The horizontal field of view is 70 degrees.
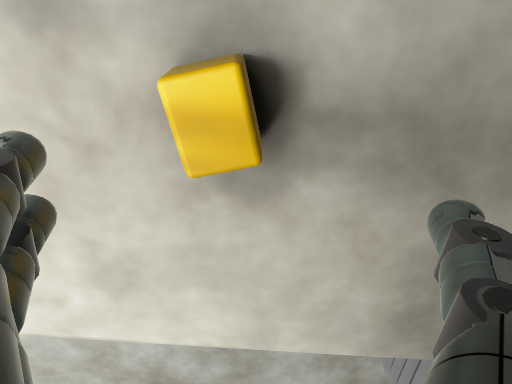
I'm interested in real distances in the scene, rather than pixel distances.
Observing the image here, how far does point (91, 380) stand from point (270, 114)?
1.838m

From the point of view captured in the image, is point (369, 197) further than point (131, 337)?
No

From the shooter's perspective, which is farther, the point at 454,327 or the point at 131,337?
the point at 131,337

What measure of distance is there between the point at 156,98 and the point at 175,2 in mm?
48

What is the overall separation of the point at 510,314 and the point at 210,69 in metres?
0.133

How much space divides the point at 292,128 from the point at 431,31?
8.3 cm

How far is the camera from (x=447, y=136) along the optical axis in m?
0.205

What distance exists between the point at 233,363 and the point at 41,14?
5.374 ft

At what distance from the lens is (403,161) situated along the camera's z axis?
21.1 centimetres

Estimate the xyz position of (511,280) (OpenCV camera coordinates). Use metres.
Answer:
(0.065, 0.023, 0.093)

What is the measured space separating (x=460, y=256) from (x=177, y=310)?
0.212 metres

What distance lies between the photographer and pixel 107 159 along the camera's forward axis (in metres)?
0.208

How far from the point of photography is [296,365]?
62.78 inches

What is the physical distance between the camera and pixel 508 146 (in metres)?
0.208

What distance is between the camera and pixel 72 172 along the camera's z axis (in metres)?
0.212

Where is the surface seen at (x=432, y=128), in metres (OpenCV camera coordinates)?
(0.098, -0.035, 0.202)

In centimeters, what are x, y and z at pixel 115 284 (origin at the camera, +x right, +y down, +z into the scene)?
(-9.8, 6.4, 25.2)

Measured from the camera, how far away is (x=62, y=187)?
0.216 meters

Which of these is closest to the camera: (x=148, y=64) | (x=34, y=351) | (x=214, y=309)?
(x=148, y=64)

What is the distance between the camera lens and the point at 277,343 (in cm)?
28.2

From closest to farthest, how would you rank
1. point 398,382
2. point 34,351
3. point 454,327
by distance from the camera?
point 454,327 → point 398,382 → point 34,351

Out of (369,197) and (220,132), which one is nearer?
(220,132)

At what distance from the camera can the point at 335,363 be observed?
5.222 feet
